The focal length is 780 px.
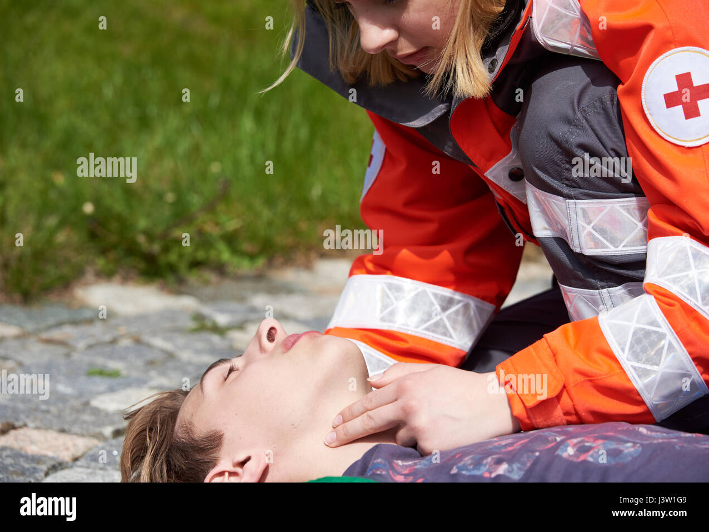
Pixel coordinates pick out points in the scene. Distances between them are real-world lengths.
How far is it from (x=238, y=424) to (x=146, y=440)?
320 mm

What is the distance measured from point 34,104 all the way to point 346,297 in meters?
3.32

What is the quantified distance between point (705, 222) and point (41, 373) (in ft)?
7.31

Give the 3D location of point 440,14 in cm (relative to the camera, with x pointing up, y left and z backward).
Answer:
(53, -18, -166)

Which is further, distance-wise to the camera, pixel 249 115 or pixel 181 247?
pixel 249 115

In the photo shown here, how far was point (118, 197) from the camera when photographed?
12.5 feet

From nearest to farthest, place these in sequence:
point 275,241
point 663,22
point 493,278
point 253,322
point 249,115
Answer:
point 663,22 < point 493,278 < point 253,322 < point 275,241 < point 249,115

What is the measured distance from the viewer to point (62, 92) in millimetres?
4853

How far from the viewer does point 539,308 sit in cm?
229

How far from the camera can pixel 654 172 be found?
56.9 inches

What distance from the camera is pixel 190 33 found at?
621cm

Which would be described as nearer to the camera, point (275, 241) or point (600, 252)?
point (600, 252)

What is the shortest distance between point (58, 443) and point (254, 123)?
109 inches

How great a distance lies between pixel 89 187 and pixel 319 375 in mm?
2501

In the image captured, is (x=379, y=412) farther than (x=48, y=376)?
No

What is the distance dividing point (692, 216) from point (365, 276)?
3.02 feet

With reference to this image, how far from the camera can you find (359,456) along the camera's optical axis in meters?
1.73

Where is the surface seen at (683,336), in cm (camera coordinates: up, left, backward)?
(-13, -60, -143)

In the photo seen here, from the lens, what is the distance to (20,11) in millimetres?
5868

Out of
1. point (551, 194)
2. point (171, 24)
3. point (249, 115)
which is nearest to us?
point (551, 194)

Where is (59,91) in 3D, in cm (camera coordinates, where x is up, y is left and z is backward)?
(108, 183, -485)

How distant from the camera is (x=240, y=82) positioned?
17.2 feet

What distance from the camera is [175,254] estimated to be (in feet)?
12.3
